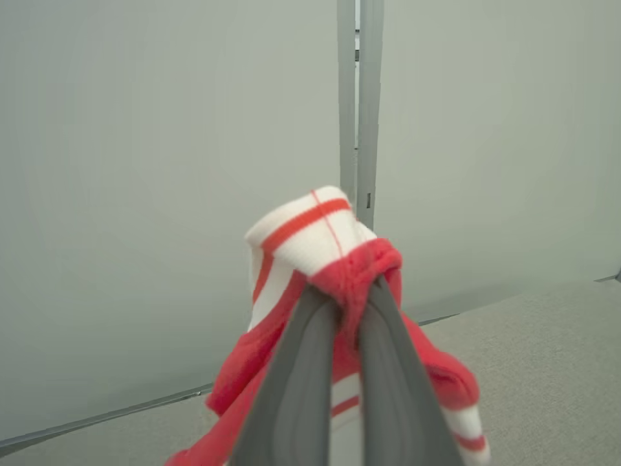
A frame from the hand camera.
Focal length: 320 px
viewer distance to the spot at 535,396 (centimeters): 39.0
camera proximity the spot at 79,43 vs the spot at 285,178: spot at 79,43
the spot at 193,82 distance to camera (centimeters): 37.2
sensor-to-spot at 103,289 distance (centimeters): 47.2
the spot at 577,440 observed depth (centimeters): 33.7
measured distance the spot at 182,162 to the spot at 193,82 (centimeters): 10.0
